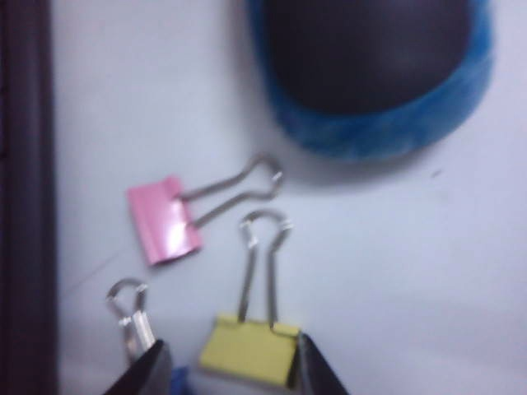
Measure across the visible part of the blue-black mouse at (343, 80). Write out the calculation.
Actual span: about 5.0 cm
Opposite edges: (265, 80), (487, 80)
Span in the image = 487 - 265 = 222 px
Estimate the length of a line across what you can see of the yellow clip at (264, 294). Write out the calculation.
Actual span: about 4.7 cm
Opposite edges: (245, 377), (283, 215)
Span in the image = sqrt((283 - 245)^2 + (377 - 215)^2) = 166 px
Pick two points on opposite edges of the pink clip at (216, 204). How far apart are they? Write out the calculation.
Actual span: about 4.7 cm
Opposite edges: (137, 228), (280, 186)
Span in the image = sqrt((280 - 137)^2 + (228 - 186)^2) = 149 px
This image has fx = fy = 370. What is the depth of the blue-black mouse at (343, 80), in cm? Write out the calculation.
Depth = focal length * actual span / span in the image = 370 * 5.0 / 222 = 8.3 cm
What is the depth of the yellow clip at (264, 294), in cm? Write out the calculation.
Depth = focal length * actual span / span in the image = 370 * 4.7 / 166 = 10.5 cm
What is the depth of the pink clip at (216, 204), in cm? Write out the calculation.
Depth = focal length * actual span / span in the image = 370 * 4.7 / 149 = 11.7 cm
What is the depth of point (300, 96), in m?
0.086
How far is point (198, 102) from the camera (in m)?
0.126
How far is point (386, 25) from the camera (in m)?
0.073
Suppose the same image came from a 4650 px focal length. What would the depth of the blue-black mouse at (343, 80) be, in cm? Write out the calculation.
Depth = focal length * actual span / span in the image = 4650 * 5.0 / 222 = 104.7 cm
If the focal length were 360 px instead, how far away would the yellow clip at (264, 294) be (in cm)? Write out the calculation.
Depth = focal length * actual span / span in the image = 360 * 4.7 / 166 = 10.2 cm
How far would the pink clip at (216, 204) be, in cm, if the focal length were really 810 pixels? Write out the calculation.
Depth = focal length * actual span / span in the image = 810 * 4.7 / 149 = 25.6 cm
